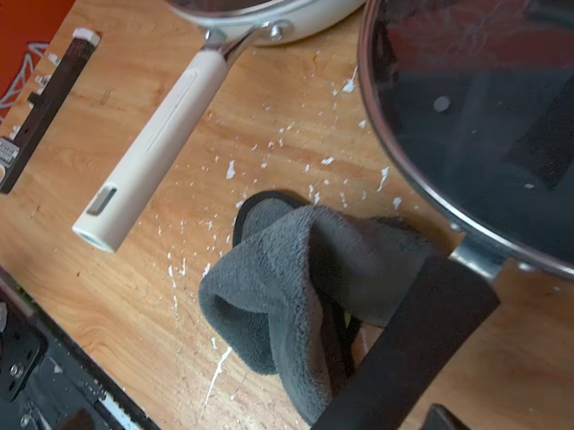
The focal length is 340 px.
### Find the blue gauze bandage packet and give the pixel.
no blue gauze bandage packet in view

### With respect to the gripper, is the dark grey cloth near 289,278 located on the left or on the right?
right

### Locate a black pan handle and estimate the distance from the camera (mm).
372,399, 153mm

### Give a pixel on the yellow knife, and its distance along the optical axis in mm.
can't see any yellow knife

